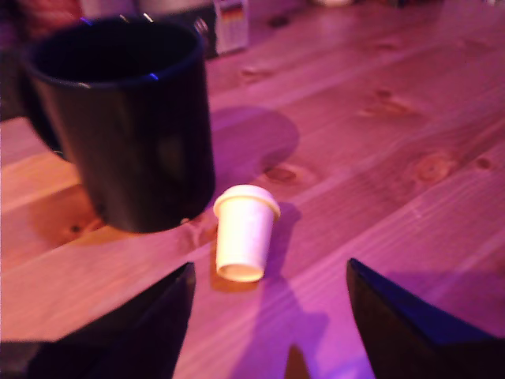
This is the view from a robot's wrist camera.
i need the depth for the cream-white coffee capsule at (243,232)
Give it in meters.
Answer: 0.177 meters
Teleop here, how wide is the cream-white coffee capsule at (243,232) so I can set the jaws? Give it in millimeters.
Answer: 28 millimeters
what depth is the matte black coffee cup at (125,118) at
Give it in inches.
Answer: 6.2 inches
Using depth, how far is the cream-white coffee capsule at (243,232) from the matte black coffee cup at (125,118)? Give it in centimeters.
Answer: 7.6 centimeters
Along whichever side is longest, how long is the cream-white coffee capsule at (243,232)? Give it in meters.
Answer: 0.055 meters
